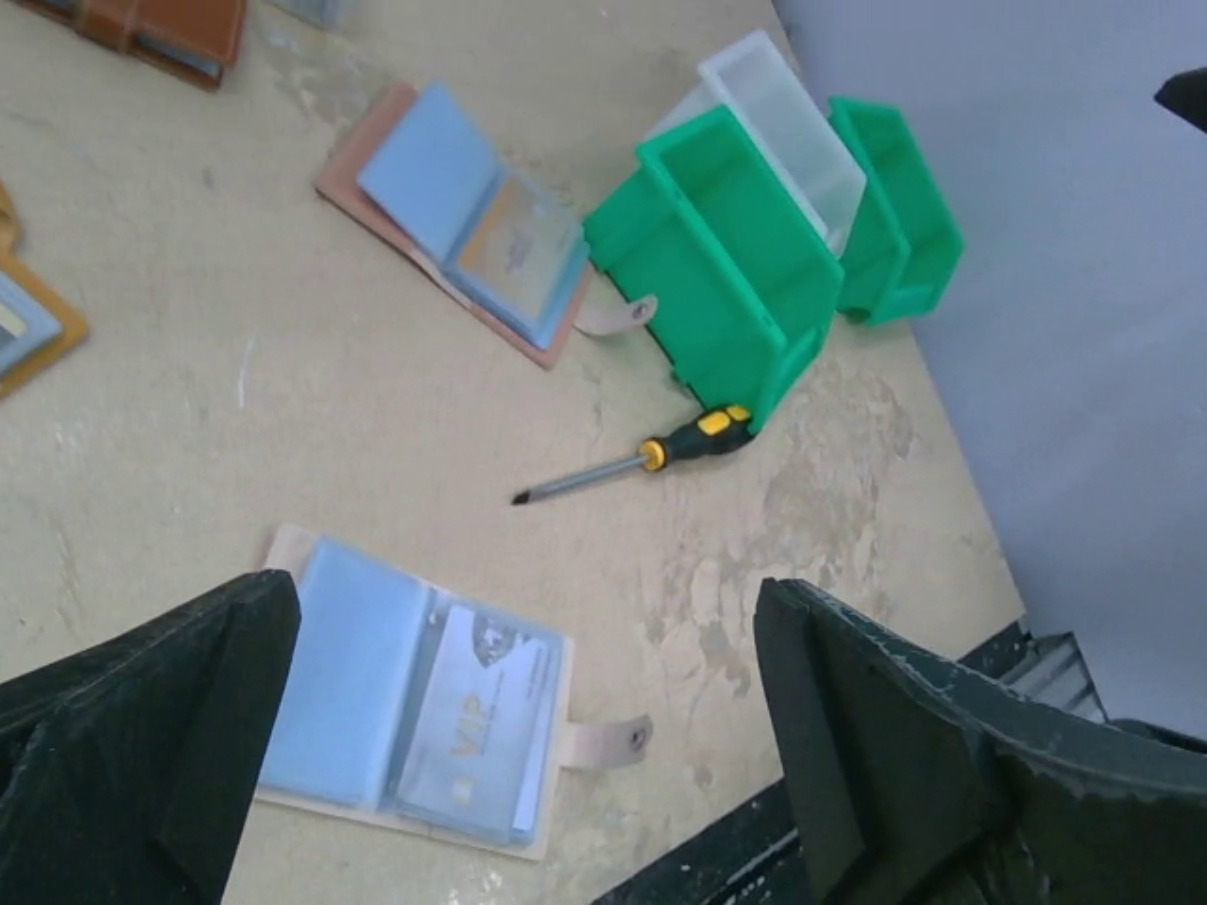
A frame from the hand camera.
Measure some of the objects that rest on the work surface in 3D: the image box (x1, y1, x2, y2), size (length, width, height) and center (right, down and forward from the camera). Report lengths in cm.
screwdriver: [511, 405, 754, 505], [15.8, 2.8, 3.1], [2.6, 0.1, 47.1] cm

